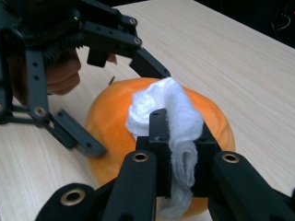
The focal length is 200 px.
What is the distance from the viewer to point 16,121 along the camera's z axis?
0.412 ft

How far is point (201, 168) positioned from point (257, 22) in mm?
1648

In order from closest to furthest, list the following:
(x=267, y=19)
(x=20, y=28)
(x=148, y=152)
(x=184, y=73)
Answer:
(x=148, y=152) < (x=20, y=28) < (x=184, y=73) < (x=267, y=19)

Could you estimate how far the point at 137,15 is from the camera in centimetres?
52.4

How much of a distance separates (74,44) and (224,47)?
14.46 inches

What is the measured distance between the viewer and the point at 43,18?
148 millimetres

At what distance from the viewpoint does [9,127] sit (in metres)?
0.261

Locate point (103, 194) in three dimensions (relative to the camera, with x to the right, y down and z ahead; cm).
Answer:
(-1.4, 2.6, 6.3)

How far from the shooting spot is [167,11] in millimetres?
553

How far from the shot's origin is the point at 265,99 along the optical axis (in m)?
0.327

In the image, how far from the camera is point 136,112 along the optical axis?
107 millimetres

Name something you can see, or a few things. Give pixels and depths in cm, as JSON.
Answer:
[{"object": "fruit", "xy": [110, 120], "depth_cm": 12.5}]

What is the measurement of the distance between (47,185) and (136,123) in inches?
6.49

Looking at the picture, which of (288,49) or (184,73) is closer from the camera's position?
(184,73)

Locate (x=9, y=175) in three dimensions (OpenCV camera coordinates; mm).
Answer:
(-148, 70, 219)

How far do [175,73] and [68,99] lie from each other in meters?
0.185

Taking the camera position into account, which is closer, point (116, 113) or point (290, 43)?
point (116, 113)

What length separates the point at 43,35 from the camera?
14.5 centimetres
